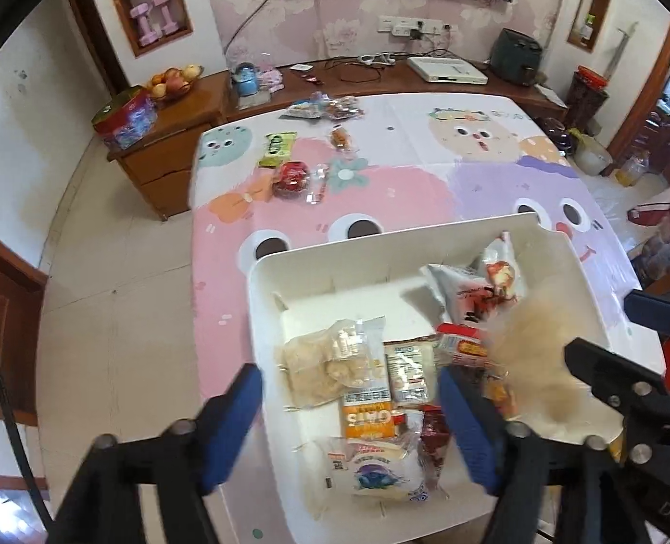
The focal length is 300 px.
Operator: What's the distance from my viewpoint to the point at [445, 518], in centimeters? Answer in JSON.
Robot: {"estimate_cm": 14.8}
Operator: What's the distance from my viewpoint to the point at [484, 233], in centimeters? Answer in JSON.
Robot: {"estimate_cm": 26.5}
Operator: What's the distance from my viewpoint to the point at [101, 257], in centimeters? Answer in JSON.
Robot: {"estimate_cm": 119.2}
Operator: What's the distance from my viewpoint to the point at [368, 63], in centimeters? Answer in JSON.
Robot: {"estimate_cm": 113.8}
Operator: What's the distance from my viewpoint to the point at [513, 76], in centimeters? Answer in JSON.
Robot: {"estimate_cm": 107.3}
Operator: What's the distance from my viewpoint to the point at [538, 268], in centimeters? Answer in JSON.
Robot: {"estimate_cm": 28.2}
